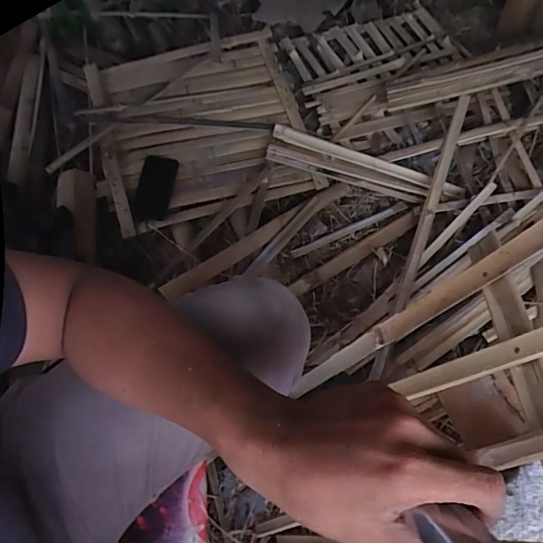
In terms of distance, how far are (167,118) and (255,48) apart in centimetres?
32.4

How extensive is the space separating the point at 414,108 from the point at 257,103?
41.1 cm

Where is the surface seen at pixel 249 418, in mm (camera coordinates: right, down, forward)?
(-14, 92, 269)

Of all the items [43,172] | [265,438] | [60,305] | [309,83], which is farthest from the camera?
[309,83]

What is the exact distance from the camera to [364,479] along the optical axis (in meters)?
0.220

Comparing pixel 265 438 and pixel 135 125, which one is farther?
pixel 135 125

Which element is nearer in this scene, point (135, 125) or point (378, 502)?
point (378, 502)

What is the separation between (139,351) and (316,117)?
985 millimetres

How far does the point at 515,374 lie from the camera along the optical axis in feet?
1.193

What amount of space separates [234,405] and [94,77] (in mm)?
1060

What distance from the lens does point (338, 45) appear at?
1.311 m

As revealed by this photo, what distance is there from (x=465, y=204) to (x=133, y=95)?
845 millimetres

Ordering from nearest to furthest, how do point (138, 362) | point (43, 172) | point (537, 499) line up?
point (138, 362) < point (537, 499) < point (43, 172)

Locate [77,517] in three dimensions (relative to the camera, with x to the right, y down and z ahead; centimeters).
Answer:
(-18.5, 23.4, 41.2)

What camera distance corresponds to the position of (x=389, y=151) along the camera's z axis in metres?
1.098

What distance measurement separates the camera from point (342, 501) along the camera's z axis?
22.9 cm

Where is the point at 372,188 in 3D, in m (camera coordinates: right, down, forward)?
(0.246, -0.202, 1.057)

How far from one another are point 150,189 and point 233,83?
1.154ft

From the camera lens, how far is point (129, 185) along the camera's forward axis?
3.329 ft

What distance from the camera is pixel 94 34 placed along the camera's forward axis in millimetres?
1223

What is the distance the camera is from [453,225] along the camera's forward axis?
978mm

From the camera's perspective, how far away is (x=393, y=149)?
111.0 cm
